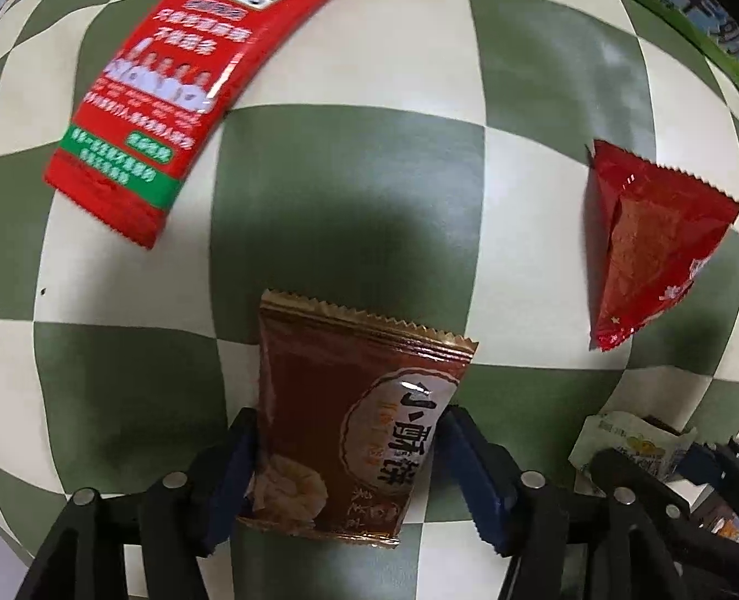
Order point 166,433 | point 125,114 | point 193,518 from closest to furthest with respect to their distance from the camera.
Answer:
point 193,518
point 125,114
point 166,433

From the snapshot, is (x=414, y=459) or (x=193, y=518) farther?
(x=414, y=459)

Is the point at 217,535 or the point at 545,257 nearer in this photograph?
the point at 217,535

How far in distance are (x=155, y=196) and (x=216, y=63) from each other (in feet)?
0.16

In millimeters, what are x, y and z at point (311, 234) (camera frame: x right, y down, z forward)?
(-17, -20, 99)

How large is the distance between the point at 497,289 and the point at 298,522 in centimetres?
10.7

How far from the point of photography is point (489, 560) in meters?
0.12

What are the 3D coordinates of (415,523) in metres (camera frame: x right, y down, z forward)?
(0.020, 0.089, 0.114)

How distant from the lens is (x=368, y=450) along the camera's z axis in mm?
97

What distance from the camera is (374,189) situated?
0.10 m

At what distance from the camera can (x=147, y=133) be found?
0.269ft

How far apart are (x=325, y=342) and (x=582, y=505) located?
8.6cm

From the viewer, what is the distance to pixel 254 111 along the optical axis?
0.305 ft

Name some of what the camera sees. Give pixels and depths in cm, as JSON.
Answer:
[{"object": "checkered cloth", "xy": [349, 61], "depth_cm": 9.3}, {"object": "brown packet", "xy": [349, 418], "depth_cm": 9.5}]

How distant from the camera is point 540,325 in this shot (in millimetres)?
107

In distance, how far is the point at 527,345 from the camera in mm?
108

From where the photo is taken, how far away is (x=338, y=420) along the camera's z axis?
0.10 metres
